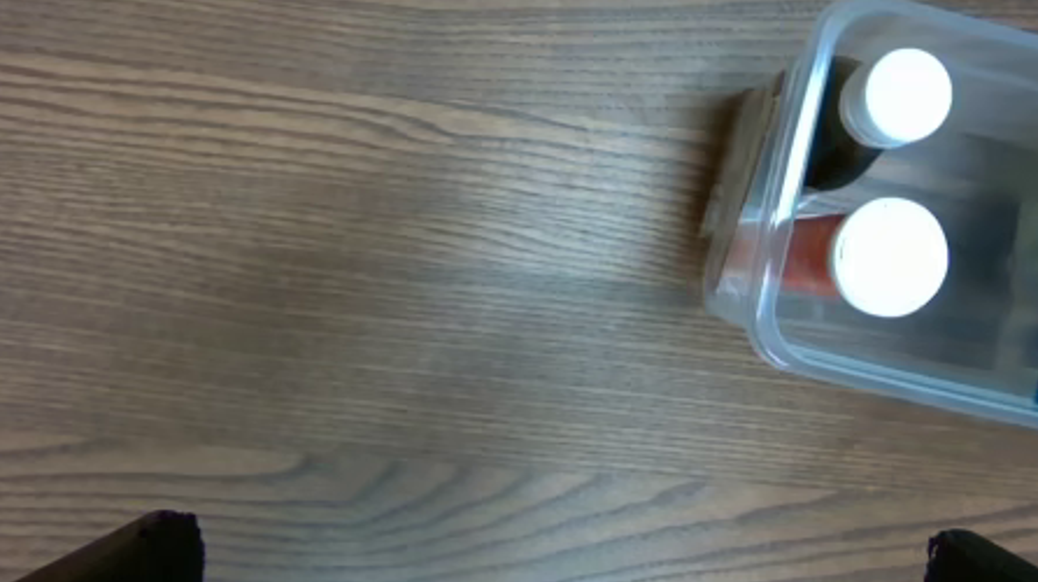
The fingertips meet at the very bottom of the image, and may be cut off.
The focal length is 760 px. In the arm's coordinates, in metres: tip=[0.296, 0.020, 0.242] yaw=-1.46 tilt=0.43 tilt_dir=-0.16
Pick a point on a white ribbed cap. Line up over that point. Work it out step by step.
White ribbed cap: at (899, 89)
Spot straight below the gripper: (490, 340)
Offset right in the picture ≈ 0.124 m
Offset up in the picture ≈ 0.092 m
Picture right, in the arm's axes = (cos(yaw), sin(yaw)) = (cos(-1.46), sin(-1.46)) = (0.111, -0.994)
Picture up, in the arm's axes = (-sin(yaw), cos(yaw)) = (0.994, 0.111)
Move = offset right × picture right + offset up × picture up = 0.124 × (0.111, -0.994) + 0.092 × (0.994, 0.111) = (0.105, -0.113) m
Goal = tip + move = (0.296, 0.020) + (0.105, -0.113) = (0.401, -0.093) m
Distance to move = √(0.105² + (-0.113)²) = 0.154 m
Lined up before moving (within 0.02 m)? 0.154 ≥ 0.02, so no
